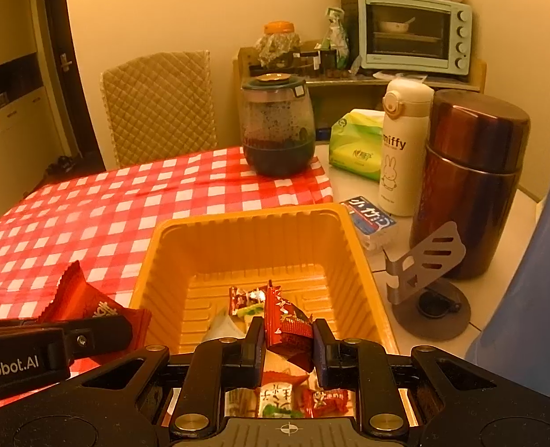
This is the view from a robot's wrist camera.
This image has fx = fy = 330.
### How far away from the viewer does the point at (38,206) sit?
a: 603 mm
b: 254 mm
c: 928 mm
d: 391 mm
a

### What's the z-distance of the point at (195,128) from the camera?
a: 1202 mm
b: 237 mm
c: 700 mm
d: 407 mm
a

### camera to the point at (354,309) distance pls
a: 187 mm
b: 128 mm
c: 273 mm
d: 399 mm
c

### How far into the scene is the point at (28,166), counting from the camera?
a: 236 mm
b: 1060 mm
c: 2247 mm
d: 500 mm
c

